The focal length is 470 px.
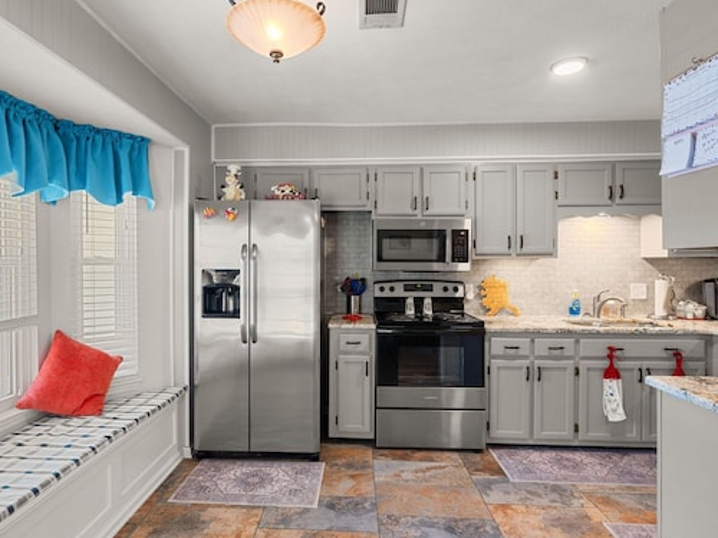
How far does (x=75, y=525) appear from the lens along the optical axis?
6.50 ft

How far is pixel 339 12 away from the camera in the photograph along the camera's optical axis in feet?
6.89

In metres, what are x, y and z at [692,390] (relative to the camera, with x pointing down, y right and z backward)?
(0.40, 1.08, -1.57)

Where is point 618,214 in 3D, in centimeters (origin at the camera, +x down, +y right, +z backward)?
(-42, 201, -374)

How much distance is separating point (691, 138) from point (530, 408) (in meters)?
2.42

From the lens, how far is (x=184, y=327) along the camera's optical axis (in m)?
3.20

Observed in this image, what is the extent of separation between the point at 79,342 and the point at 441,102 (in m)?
2.78

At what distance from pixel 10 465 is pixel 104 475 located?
0.48 metres

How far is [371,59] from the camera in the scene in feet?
8.45

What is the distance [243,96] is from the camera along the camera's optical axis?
311 centimetres

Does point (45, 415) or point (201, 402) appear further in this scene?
point (201, 402)

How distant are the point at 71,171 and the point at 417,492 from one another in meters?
2.71

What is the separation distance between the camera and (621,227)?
397 cm

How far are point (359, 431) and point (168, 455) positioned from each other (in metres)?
1.35

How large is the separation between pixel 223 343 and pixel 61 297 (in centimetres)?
103

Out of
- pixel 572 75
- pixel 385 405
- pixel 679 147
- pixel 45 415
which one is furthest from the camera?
pixel 385 405

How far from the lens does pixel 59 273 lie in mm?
2557

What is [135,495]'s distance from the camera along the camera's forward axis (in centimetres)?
252

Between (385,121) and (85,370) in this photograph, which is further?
(385,121)

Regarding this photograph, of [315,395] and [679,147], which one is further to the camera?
[315,395]

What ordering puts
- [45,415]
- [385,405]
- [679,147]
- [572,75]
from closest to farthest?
[679,147], [45,415], [572,75], [385,405]

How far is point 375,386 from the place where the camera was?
3.46 metres

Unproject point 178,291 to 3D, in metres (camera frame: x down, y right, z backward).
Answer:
(0.16, -1.25, -3.17)
